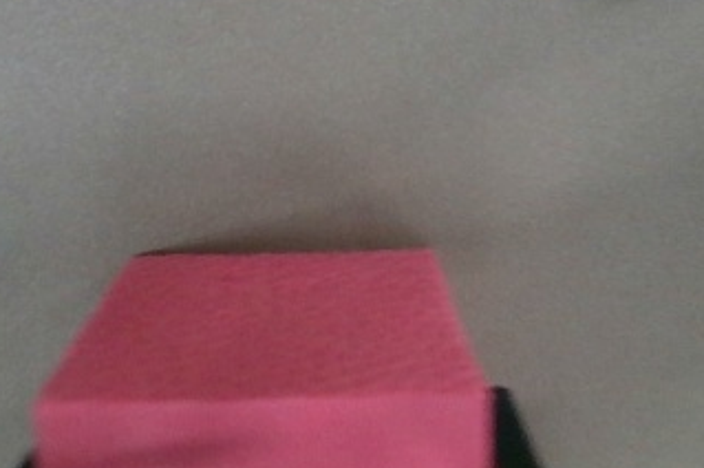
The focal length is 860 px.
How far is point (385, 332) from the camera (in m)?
0.13
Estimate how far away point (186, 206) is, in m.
0.17
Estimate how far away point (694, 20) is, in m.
0.16
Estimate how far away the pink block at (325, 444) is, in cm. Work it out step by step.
True size ~ 6.0 cm
Opposite edges: (38, 444), (491, 444)
Size in pixels = 491 - 38 = 453 px
Distance from the camera = focal length * true size / size in pixels = 860 * 6.0 / 453 = 11.4 cm
